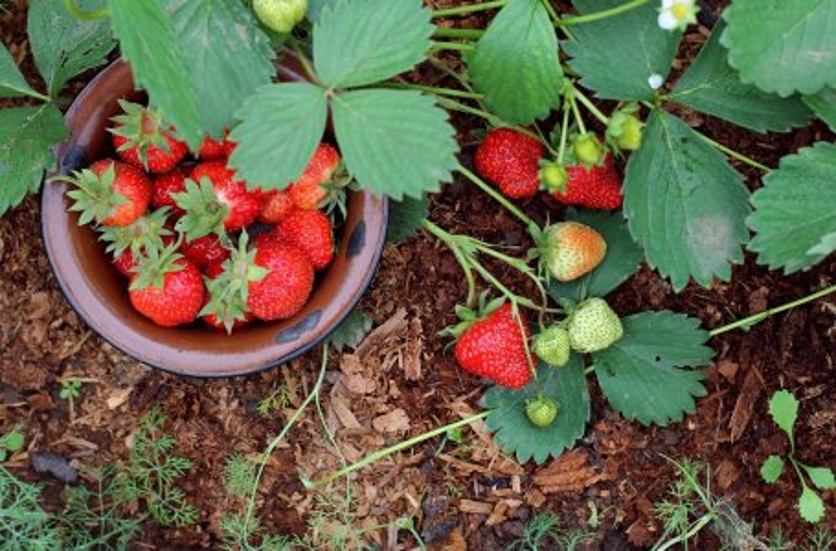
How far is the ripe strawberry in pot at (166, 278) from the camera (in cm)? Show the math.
Opposite edges: (171, 242), (170, 327)
Actual size ≈ 3.5 cm
Size in the image = √((171 − 170)² + (327 − 242)²) = 85 px
Focal length ≈ 1090 px
Distance from the camera = focal length × actual size ÷ size in the image = 1090 × 3.5 ÷ 85 = 44.9 cm
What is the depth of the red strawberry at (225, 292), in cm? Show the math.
Opposite edges: (227, 259), (227, 331)
Actual size ≈ 3.1 cm
Size in the image = 331 − 259 = 72 px
Distance from the camera = focal length × actual size ÷ size in the image = 1090 × 3.1 ÷ 72 = 46.9 cm
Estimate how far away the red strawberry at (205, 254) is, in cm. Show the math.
Opposite edges: (186, 257), (218, 238)
Actual size ≈ 1.6 cm
Size in the image = √((218 − 186)² + (257 − 238)²) = 37 px
Distance from the camera = focal length × actual size ÷ size in the image = 1090 × 1.6 ÷ 37 = 47.1 cm
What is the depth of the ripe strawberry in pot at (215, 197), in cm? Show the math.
Opposite edges: (170, 197), (261, 197)
Actual size ≈ 3.7 cm
Size in the image = 261 − 170 = 91 px
Distance from the camera = focal length × actual size ÷ size in the image = 1090 × 3.7 ÷ 91 = 44.3 cm
